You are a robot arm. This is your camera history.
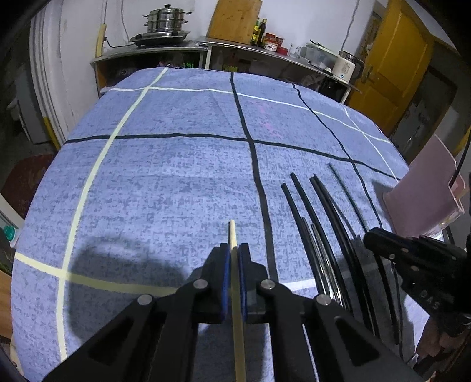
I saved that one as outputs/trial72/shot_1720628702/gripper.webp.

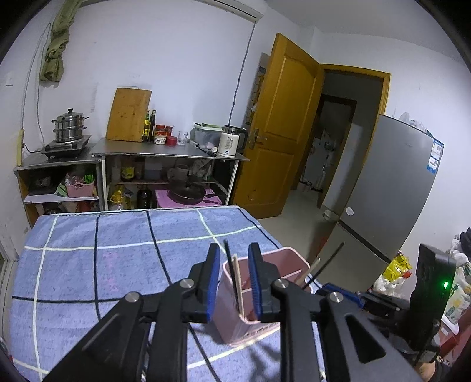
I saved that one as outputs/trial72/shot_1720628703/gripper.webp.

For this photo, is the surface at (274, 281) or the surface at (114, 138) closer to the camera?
surface at (274, 281)
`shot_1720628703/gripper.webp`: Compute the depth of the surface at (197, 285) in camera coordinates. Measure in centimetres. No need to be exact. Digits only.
8
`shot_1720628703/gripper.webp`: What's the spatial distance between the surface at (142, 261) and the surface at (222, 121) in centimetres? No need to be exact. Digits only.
159
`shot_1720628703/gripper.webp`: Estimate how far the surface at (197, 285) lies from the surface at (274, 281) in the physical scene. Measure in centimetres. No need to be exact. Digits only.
4
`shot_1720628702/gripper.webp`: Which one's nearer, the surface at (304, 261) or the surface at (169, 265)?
surface at (169, 265)
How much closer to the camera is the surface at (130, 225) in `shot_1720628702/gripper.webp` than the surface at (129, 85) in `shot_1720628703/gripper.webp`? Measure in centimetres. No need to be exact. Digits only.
93
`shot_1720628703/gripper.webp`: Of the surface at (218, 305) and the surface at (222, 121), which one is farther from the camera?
surface at (222, 121)
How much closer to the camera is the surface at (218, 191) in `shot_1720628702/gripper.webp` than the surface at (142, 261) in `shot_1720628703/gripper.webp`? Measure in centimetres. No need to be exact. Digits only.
21
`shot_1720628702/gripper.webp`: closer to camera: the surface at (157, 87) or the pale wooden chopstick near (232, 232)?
pale wooden chopstick near (232, 232)
